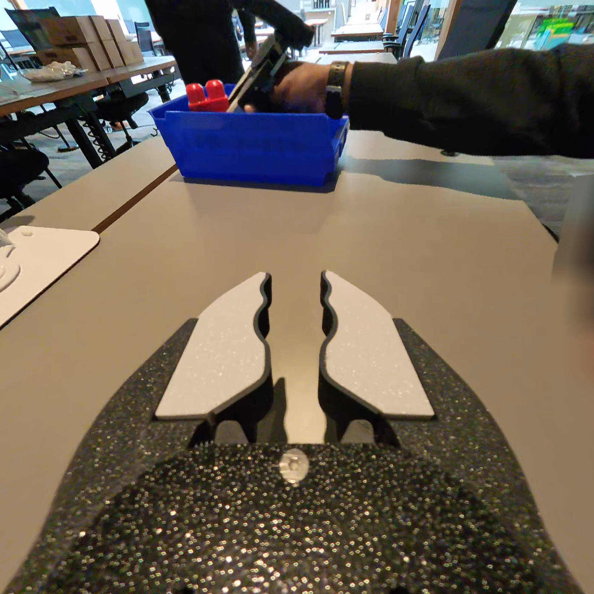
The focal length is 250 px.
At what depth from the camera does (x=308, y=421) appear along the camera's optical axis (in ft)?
0.58

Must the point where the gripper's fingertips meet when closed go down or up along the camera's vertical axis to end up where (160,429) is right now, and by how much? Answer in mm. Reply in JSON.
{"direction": "down", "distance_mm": 41}

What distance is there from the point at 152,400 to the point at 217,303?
44 mm

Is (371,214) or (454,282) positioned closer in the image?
(454,282)

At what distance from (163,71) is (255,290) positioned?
3.17 metres

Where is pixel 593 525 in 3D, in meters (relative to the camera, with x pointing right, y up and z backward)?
(0.162, -0.125, -0.136)

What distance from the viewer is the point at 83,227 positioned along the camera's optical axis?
1.178 ft

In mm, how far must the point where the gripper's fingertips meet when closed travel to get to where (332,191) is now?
310

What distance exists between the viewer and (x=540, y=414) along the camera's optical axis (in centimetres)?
17.4

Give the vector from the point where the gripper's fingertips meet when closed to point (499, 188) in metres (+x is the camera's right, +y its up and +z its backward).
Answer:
(0.313, 0.158, -0.242)

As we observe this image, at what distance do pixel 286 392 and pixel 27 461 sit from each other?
0.584ft

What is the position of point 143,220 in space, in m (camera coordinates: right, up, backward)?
(-0.226, 0.113, -0.367)

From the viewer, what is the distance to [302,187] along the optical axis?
1.360 feet

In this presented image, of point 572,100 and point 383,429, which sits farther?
point 572,100

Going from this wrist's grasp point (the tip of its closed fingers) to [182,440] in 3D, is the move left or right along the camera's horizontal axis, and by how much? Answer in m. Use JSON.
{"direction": "left", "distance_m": 0.026}

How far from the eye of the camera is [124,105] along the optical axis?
2152 millimetres

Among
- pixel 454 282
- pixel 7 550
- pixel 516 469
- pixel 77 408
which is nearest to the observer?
pixel 516 469

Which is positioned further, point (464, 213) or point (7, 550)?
point (464, 213)

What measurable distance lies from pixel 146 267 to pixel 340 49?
12.847ft

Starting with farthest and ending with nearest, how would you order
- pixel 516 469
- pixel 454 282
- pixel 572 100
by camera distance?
pixel 572 100 > pixel 454 282 > pixel 516 469

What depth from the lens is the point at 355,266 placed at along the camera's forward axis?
0.28m

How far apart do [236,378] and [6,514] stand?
0.20 m

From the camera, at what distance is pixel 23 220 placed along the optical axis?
37.7 cm

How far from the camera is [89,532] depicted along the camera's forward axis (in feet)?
0.14

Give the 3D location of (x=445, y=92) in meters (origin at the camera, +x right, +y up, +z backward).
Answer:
(0.188, 0.257, -0.314)

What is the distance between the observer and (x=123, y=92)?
5.806ft

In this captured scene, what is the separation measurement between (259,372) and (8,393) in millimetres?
259
